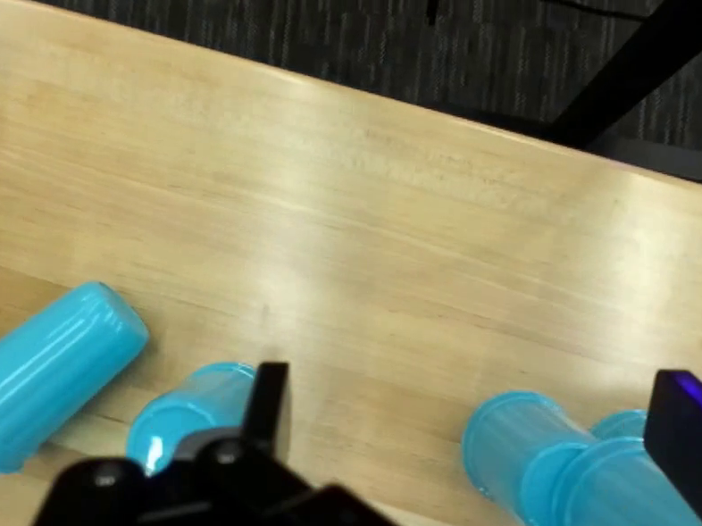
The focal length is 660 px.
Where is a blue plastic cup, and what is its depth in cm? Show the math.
Pixel: (5, 400)
Edge pixels: (11, 332), (68, 418)
Span in the image = sqrt((68 - 11)^2 + (418 - 332)^2) = 103 px
Real span: about 6.3 cm
Distance = focal length * real span / span in the image = 660 * 6.3 / 103 = 40.4 cm
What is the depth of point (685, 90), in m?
1.44
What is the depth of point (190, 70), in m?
0.45
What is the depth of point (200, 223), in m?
0.45
